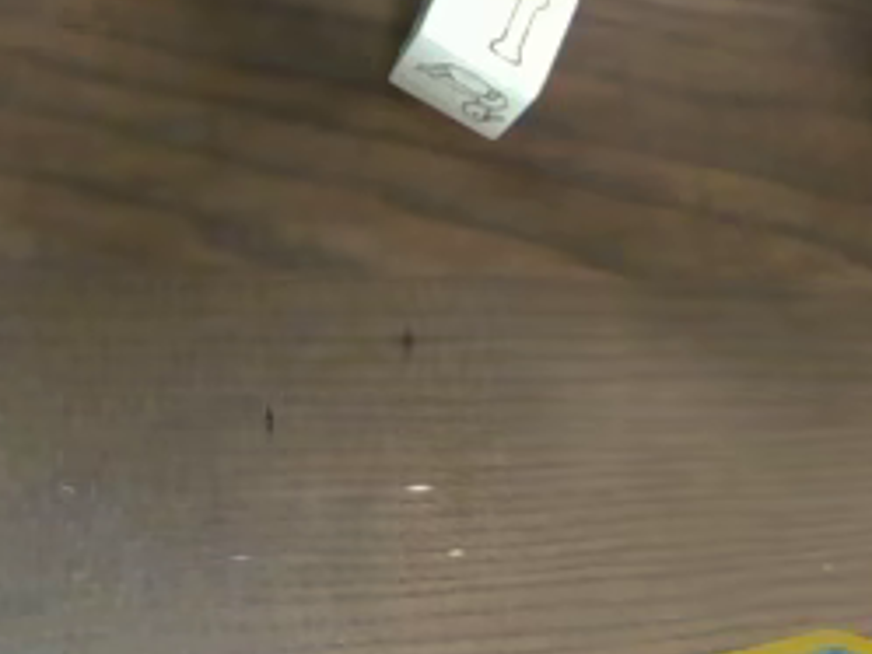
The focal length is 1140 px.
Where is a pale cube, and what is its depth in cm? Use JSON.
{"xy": [485, 43], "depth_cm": 25.3}
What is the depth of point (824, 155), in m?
0.323
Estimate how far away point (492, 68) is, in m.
0.254
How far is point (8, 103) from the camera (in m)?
0.242
